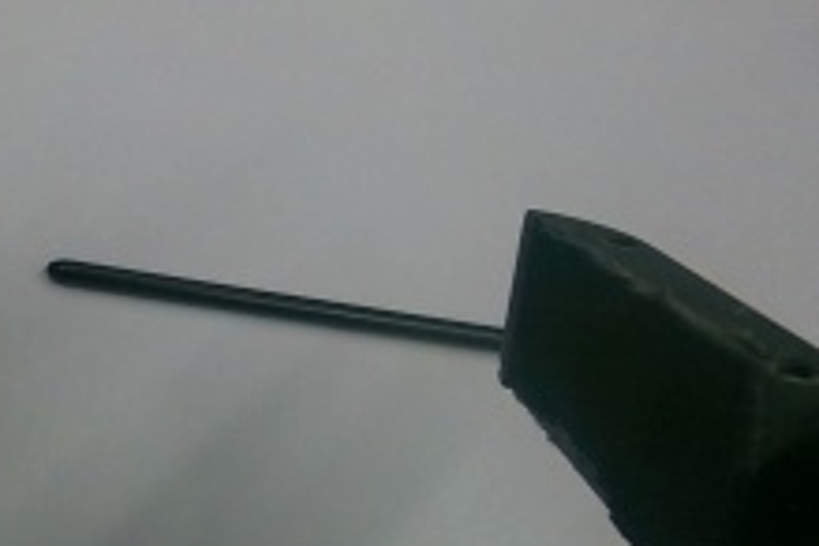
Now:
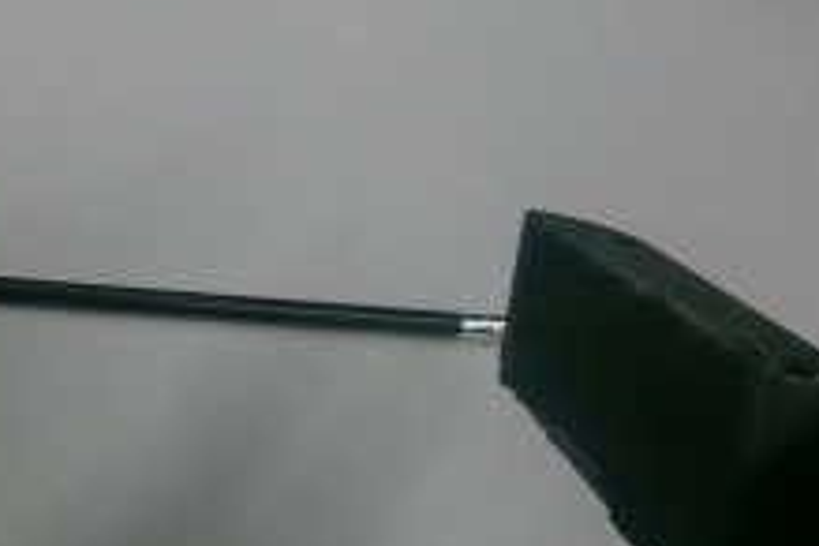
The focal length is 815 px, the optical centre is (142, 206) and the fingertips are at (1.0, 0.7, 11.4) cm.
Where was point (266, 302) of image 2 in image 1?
[275, 296]
